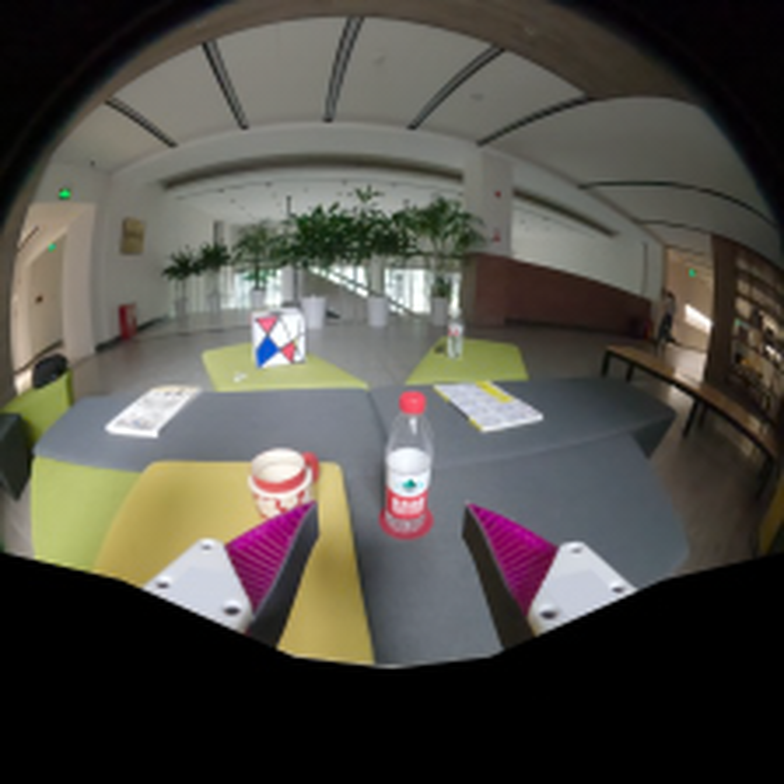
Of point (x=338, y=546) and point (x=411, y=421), point (x=338, y=546) is lower.
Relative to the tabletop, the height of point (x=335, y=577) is 22mm.
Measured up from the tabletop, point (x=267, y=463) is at 124mm.
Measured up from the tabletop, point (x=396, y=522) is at 32mm.
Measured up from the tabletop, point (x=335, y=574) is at 22mm.
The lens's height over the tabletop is 388mm.
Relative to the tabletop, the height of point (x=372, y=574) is 0mm.
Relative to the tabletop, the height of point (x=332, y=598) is 19mm.
